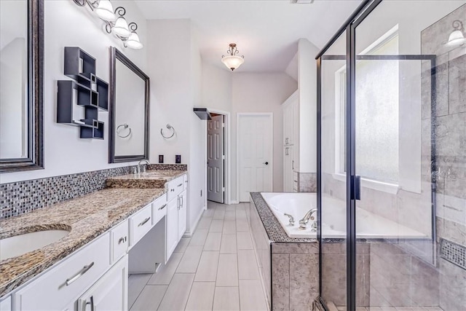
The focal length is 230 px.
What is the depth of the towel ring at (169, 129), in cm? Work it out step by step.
Edge pixels: (161, 136), (174, 127)
True span ≈ 19.8 cm
Apparent span = √((174 − 161)² + (136 − 127)²) = 16 px
Distance from the camera = focal length × true span ÷ apparent span = 230 × 19.8 ÷ 16 = 284.6 cm
